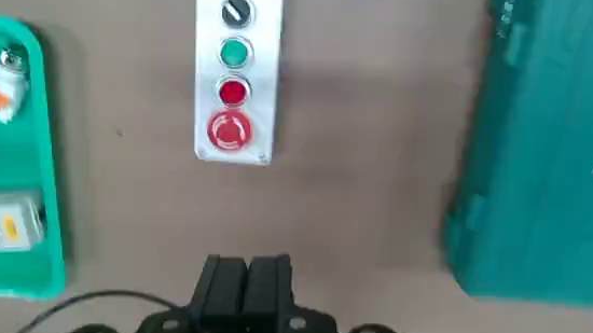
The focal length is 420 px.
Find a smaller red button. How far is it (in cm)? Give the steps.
Position in the image: (232, 88)
Opposite edges: (233, 78), (233, 107)
Size in pixels = 107 - 78 = 29 px
Actual size: about 2.5 cm
Distance = focal length * actual size / size in pixels = 420 * 2.5 / 29 = 36.2 cm
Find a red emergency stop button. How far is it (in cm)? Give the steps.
Position in the image: (230, 128)
Opposite edges: (207, 130), (251, 130)
Size in pixels = 251 - 207 = 44 px
Actual size: about 3.9 cm
Distance = focal length * actual size / size in pixels = 420 * 3.9 / 44 = 37.2 cm
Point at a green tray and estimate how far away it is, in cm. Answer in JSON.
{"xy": [18, 155], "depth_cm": 48.0}
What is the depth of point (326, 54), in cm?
42.0
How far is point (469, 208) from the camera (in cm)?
40.5
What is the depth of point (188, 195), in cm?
48.3
